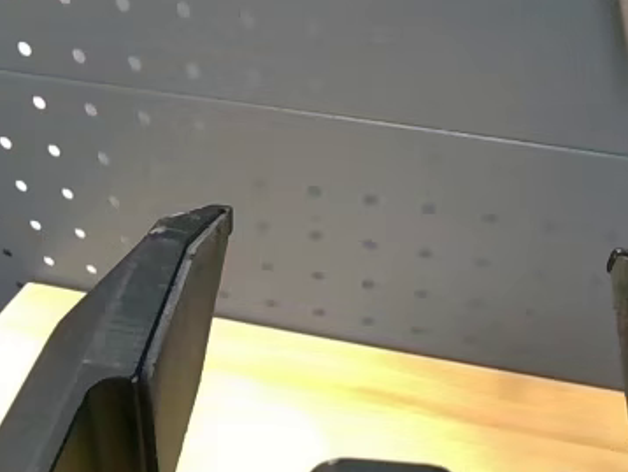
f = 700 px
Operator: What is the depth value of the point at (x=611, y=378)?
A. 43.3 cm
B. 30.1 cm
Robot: B
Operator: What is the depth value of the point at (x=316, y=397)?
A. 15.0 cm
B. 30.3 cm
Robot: B
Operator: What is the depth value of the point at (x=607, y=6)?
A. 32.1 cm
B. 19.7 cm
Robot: B
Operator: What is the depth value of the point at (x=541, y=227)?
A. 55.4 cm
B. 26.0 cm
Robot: B
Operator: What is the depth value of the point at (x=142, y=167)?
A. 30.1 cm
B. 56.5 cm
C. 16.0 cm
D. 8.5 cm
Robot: A
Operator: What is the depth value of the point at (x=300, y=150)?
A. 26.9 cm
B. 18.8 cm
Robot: A
